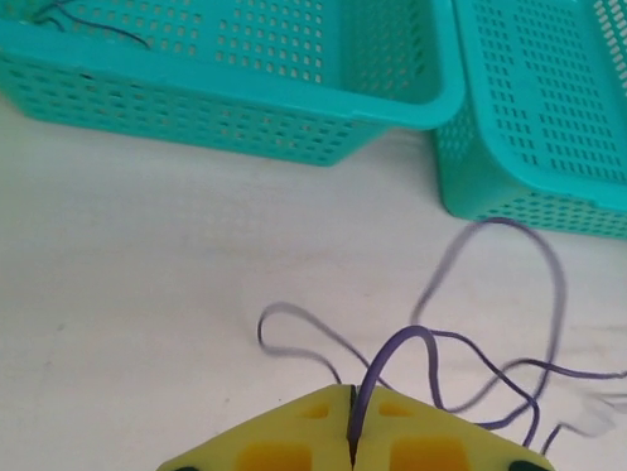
Input: Compute the depth of the spot at (483, 470) in camera coordinates. Report lengths in cm. Just the number.
Output: 6.1
Input: The spot at (326, 15) is how far from the camera (cm)? Just the number.
Output: 38.8
Input: If you measured straight from the spot at (483, 470) to the spot at (421, 448) with a ruler, what would you get (cm)? Just the number.
Output: 1.2
Input: Which one's nearer, the spot at (418, 200) or the spot at (270, 365)?
Output: spot at (270, 365)
Input: I'd like to know the distance between the spot at (270, 378) and the spot at (418, 200). Report lengths in cm. Just the number.
Output: 15.6
Input: How far from the camera would you say the spot at (270, 378) is (cm)? Just the number.
Output: 26.7
